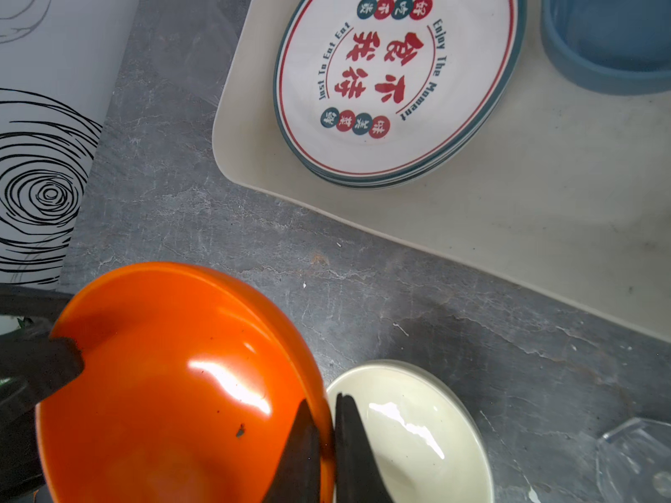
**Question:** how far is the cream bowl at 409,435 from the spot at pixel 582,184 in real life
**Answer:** about 8.2 inches

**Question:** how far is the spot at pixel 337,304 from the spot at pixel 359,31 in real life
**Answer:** about 9.3 inches

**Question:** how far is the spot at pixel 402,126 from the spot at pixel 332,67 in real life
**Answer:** about 3.7 inches

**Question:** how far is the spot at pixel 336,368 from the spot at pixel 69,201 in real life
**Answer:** about 23.7 inches

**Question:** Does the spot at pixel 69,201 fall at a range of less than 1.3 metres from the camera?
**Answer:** yes

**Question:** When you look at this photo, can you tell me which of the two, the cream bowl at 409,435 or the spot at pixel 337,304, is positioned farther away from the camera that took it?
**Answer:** the spot at pixel 337,304

